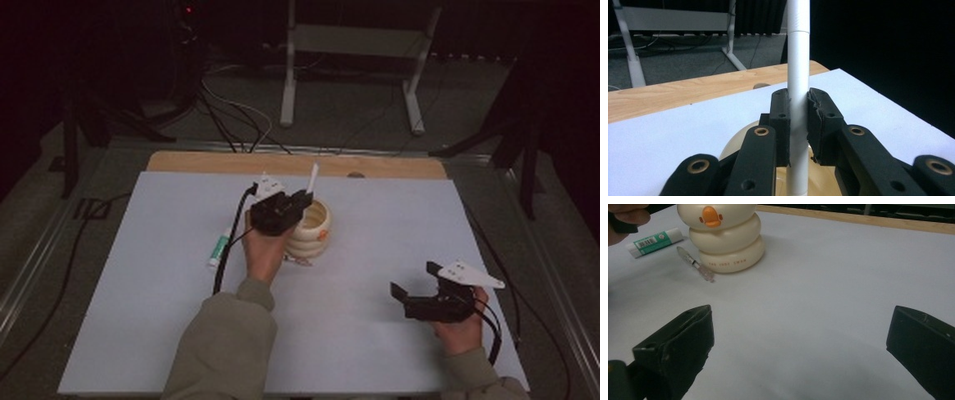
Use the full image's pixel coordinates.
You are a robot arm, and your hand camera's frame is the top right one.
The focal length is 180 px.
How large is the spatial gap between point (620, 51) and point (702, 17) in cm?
70.1

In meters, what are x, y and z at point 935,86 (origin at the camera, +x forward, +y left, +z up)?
(0.630, -0.553, 0.043)

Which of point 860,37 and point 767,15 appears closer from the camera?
point 860,37

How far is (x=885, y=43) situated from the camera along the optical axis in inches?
28.55

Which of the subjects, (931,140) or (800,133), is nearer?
(800,133)

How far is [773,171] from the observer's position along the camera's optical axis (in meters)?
0.053

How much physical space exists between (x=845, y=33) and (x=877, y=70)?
0.243 metres

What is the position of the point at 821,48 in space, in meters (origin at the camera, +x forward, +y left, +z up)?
(1.026, -0.239, 0.287)

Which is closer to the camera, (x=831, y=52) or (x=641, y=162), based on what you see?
(x=641, y=162)

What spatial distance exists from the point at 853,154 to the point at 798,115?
0.038 m

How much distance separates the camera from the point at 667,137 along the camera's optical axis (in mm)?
216

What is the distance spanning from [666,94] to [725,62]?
4.667 ft

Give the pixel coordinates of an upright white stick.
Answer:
(798,73)

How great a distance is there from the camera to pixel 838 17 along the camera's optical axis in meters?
0.878

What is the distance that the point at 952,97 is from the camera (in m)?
0.604

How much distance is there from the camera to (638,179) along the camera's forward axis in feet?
0.568

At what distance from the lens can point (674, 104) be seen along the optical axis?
0.954 feet

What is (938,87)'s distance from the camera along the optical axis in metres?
0.624
